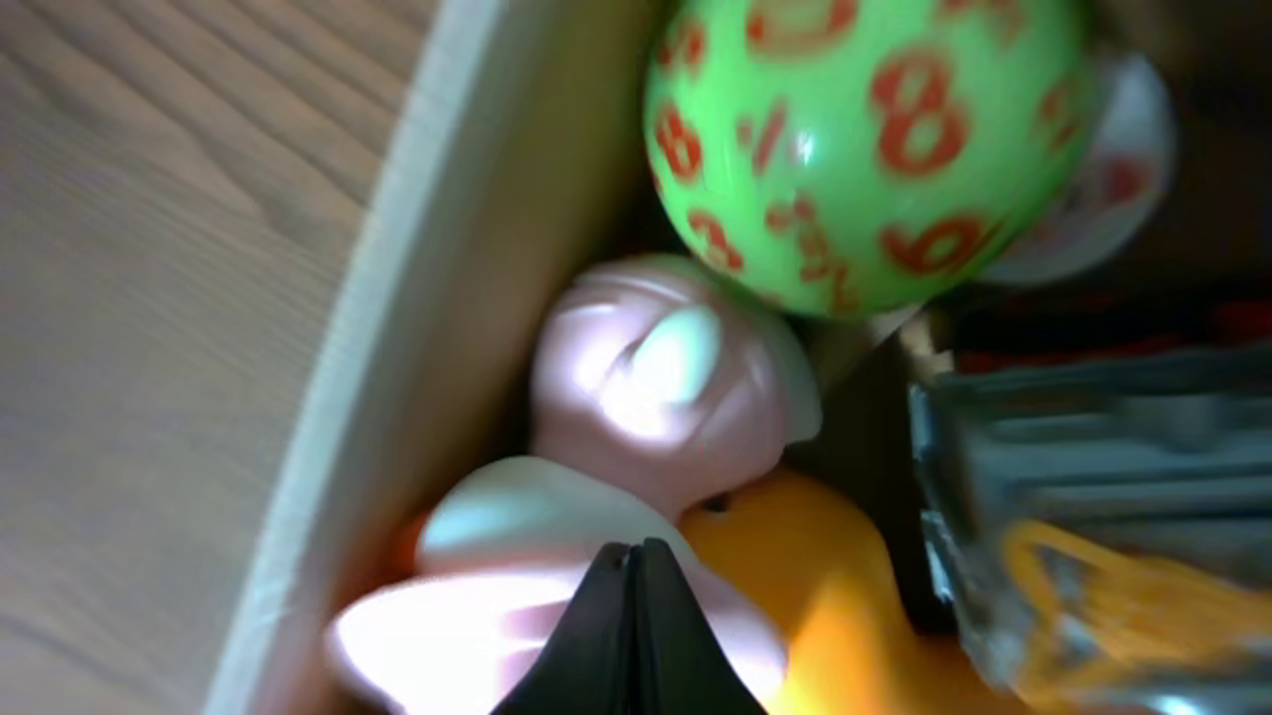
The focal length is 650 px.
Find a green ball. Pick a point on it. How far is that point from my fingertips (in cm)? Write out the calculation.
Where the fingertips would meet: pixel (628, 591), depth ≈ 9.5 cm
Green ball: pixel (867, 126), depth ≈ 8.0 cm
Ahead = object depth − fingertip depth = 8.0 − 9.5 = -1.5 cm
Right of the fingertips ≈ 3.0 cm
Down from the fingertips ≈ -6.3 cm
Distance = √(ahead² + right² + down²) = √((-1.5)² + 3.0² + (-6.3)²) = 7.1 cm
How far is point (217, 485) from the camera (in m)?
0.210
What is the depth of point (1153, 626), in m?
0.080
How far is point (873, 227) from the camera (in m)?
0.086
